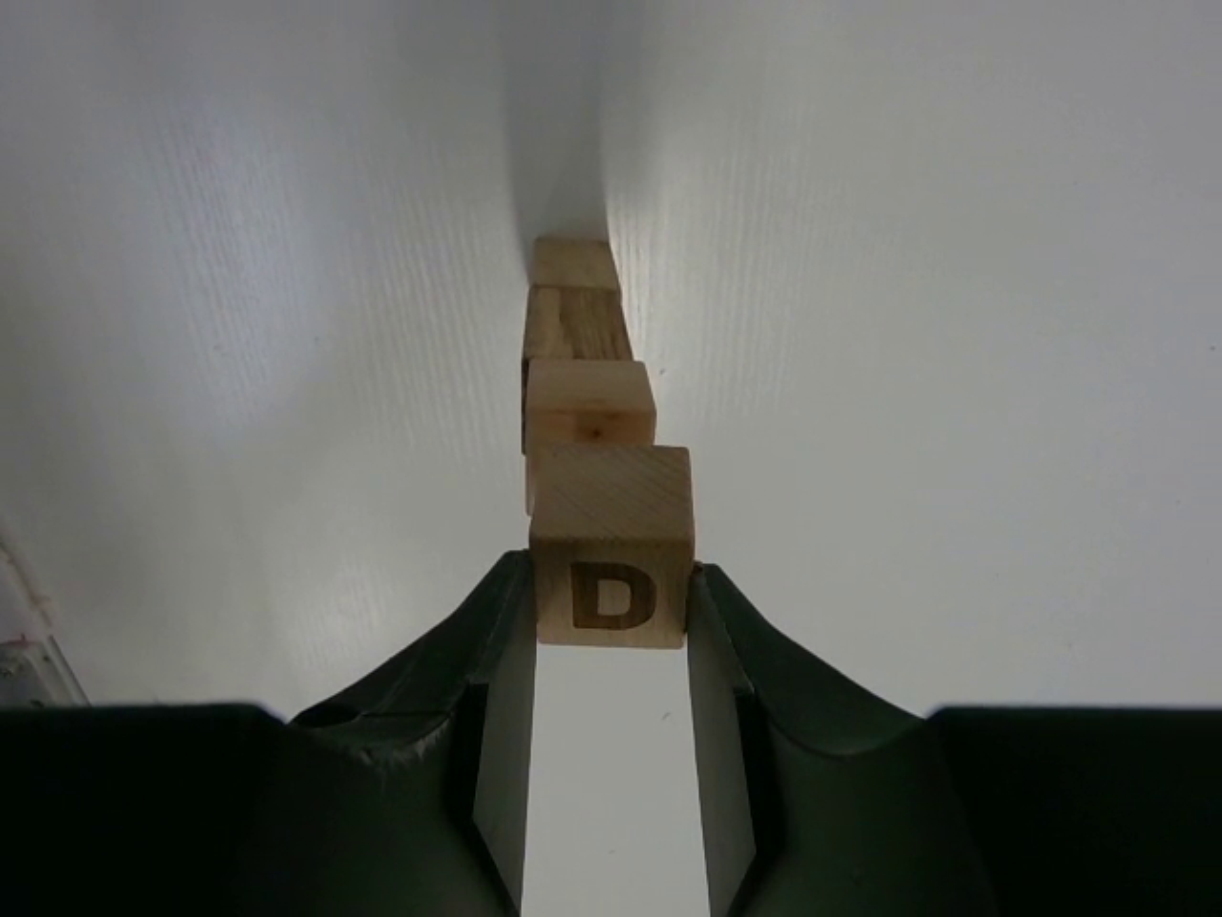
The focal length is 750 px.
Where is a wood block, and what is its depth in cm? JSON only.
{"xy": [613, 526], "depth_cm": 13.6}
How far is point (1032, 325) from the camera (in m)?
0.329
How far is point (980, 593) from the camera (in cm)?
41.1
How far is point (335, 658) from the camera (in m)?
0.400
